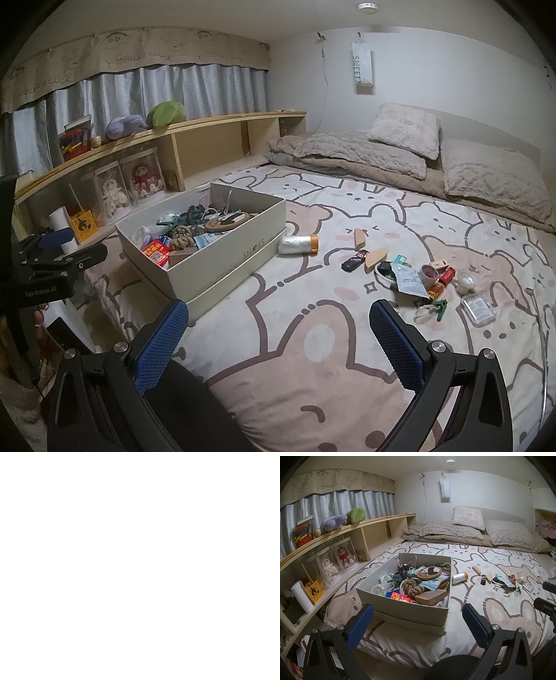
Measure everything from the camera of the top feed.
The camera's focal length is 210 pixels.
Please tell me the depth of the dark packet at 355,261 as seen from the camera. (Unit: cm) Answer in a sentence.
From the lens, the dark packet at 355,261 is about 42.5 centimeters away.
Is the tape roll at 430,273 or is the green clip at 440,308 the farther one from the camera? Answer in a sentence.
Of the tape roll at 430,273 and the green clip at 440,308, the camera is farther from the tape roll.
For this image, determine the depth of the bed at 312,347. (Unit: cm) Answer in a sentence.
Seen from the camera, the bed at 312,347 lies at a depth of 27.1 centimeters.
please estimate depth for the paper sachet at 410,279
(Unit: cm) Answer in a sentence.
The range from the camera to the paper sachet at 410,279 is 32.3 centimeters.
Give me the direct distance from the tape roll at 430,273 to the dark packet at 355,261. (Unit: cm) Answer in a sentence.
The distance separating the tape roll at 430,273 and the dark packet at 355,261 is roughly 16.1 centimeters.
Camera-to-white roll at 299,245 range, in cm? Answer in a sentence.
Looking through the camera, the white roll at 299,245 is about 46.6 centimeters away.
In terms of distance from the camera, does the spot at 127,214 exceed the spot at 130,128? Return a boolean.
True
